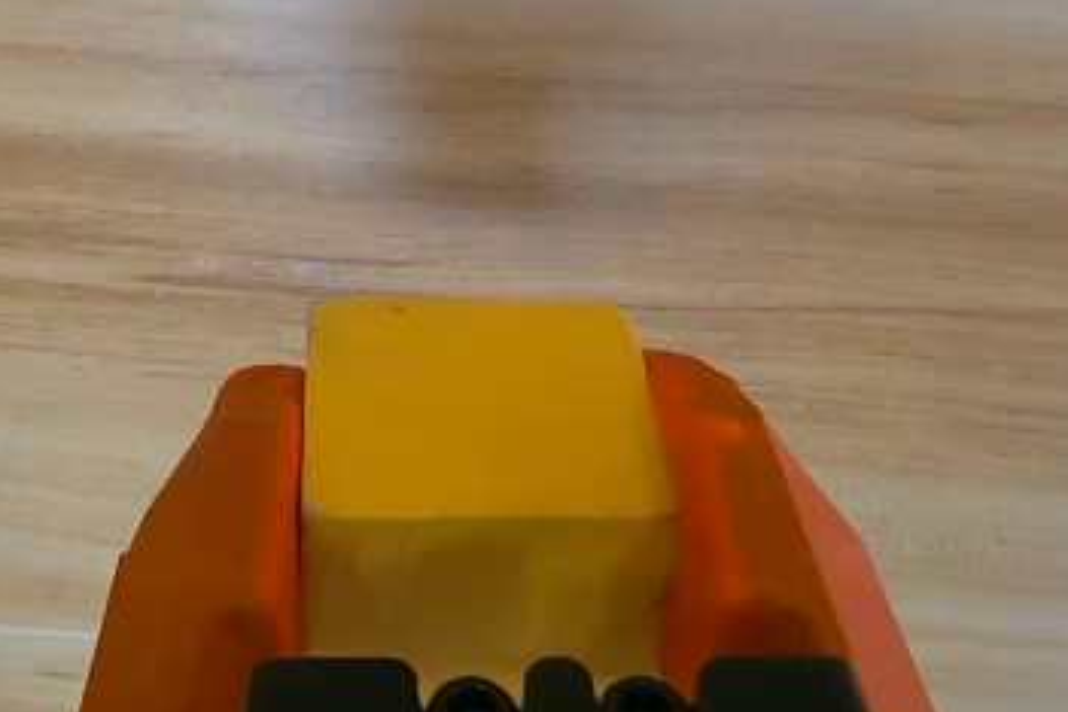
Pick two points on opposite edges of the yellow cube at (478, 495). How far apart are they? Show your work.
Real size ≈ 3.8 cm
Endpoints: (302, 495), (670, 495)
Size in the image = 670 - 302 = 368 px
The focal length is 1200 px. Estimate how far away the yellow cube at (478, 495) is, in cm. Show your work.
Distance from the camera = focal length × real size / size in the image = 1200 × 3.8 / 368 = 12.4 cm
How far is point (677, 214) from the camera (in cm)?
20.8
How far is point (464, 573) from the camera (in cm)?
12.4
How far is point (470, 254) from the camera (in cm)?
21.5
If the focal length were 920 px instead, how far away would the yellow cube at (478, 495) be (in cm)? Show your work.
Distance from the camera = focal length × real size / size in the image = 920 × 3.8 / 368 = 9.5 cm
